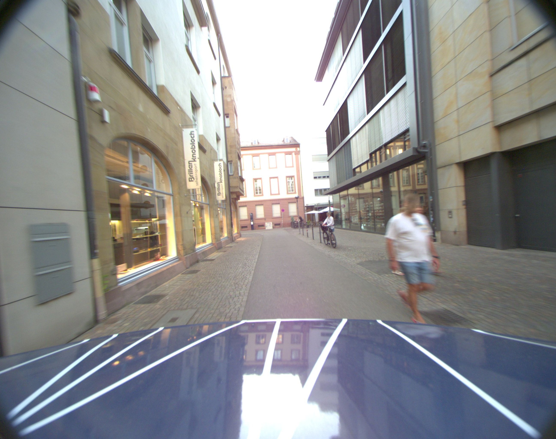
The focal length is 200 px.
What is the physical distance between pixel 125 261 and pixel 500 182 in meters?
10.8

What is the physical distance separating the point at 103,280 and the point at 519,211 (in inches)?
428

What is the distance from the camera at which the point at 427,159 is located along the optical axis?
822 cm

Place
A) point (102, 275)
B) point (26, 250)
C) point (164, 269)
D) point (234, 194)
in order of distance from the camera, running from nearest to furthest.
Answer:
point (26, 250)
point (102, 275)
point (164, 269)
point (234, 194)

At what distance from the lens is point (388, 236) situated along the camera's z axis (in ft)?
9.39

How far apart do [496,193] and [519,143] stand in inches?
57.2

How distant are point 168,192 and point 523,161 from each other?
10907mm

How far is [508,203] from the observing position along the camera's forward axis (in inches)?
239

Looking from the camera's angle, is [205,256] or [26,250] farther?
[205,256]

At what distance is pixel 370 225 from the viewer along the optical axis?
1402 centimetres

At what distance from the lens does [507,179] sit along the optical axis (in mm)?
6112

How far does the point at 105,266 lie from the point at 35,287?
1.20 metres

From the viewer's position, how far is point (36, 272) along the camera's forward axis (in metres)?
2.32

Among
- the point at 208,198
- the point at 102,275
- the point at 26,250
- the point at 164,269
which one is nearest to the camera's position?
the point at 26,250

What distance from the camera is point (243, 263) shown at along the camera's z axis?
7.57 meters

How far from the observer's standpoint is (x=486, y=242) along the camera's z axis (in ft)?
21.8

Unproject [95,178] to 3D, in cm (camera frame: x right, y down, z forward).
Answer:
(-320, -75, 340)

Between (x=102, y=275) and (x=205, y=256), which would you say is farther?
(x=205, y=256)

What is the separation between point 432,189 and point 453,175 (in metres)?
0.87

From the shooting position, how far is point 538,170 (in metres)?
5.48

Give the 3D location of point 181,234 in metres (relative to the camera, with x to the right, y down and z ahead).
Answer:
(-3.26, 0.44, 6.51)

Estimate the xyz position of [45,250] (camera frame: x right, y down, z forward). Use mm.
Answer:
(-2914, 359, 2431)

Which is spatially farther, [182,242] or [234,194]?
[234,194]
